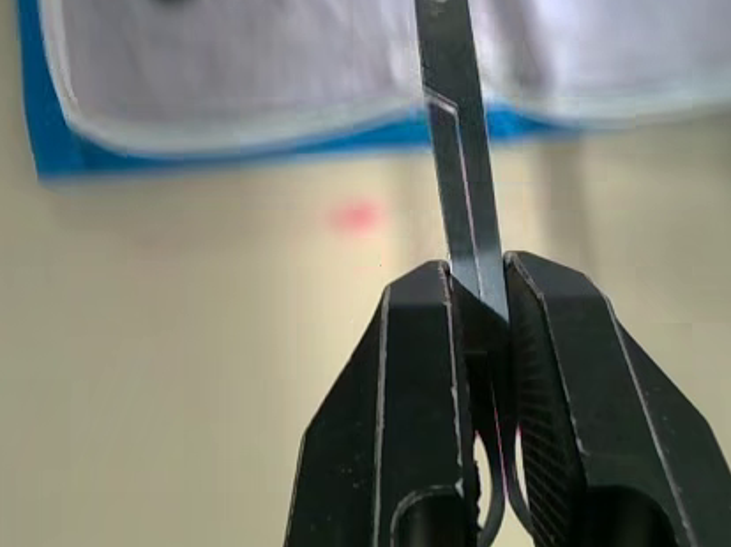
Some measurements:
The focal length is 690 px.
Input: Has the spot at pixel (354, 399) got more than 2 inches of space between it and the camera?
(A) Yes
(B) No
Output: (A)
Input: Tell me which of the spot at pixel (435, 378) and the spot at pixel (184, 60) sits nearer to the lens.
(A) the spot at pixel (435, 378)
(B) the spot at pixel (184, 60)
Output: (A)
Input: Where along the depth axis is the spot at pixel (78, 180), counting from the camera?
(A) 6 inches
(B) 10 inches
Output: (A)
Input: How far does the spot at pixel (719, 173) lie from the point of view of this shot?
(A) 18 inches
(B) 7 inches
(C) 11 inches
(D) 4 inches
Output: (B)
Input: Give me the depth of the spot at pixel (196, 32).
(A) 2 inches
(B) 3 inches
(C) 6 inches
Output: (C)
